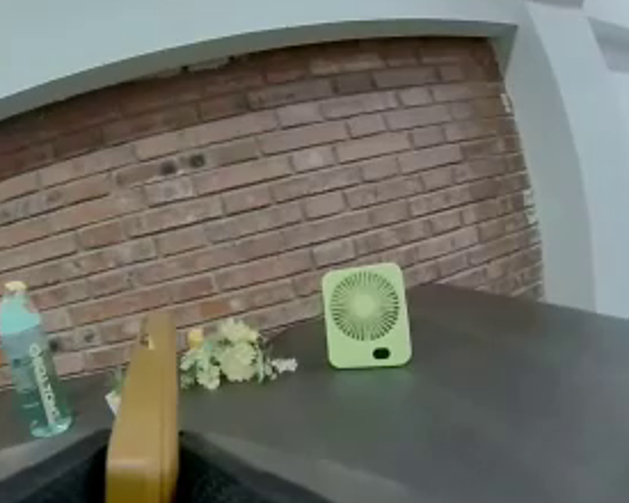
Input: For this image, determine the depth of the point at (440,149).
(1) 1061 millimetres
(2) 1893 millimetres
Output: 1
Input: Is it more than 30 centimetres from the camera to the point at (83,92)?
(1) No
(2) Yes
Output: 2
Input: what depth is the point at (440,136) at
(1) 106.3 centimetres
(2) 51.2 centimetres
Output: 1
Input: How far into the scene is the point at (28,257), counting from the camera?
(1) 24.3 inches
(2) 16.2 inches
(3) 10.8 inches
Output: 1
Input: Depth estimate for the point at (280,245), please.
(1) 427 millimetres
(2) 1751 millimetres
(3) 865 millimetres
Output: 3
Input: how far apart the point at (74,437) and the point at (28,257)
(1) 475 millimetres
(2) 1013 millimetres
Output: 1
